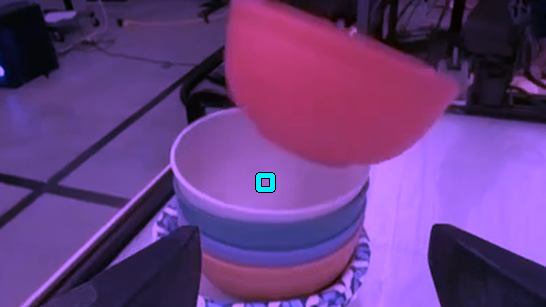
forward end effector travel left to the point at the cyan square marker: 11 inches
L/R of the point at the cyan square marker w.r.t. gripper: left
